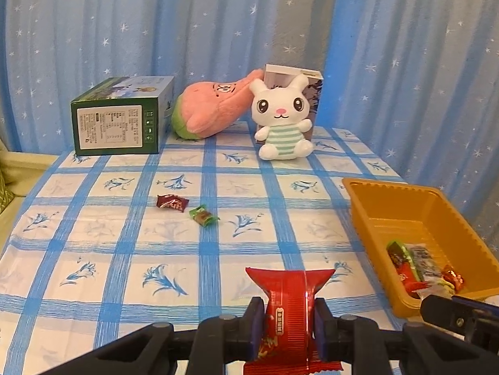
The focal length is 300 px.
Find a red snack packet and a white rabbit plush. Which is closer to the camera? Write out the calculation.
Red snack packet: at (287, 350), depth: about 12.8 cm
White rabbit plush: at (280, 110), depth: about 60.1 cm
Compare the depths: 12.8 < 60.1
Answer: red snack packet
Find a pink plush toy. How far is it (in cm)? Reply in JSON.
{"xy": [206, 107], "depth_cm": 62.5}
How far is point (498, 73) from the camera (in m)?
0.776
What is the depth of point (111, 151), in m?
0.568
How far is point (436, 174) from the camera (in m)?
1.040
